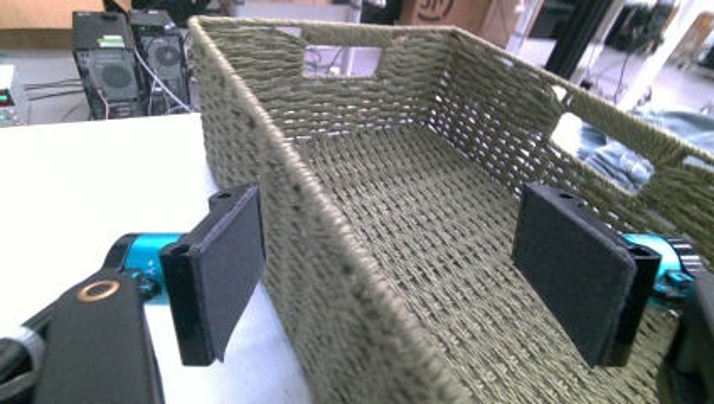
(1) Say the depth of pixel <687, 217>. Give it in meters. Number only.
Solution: 0.265
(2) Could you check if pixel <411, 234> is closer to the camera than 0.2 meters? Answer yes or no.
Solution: No.
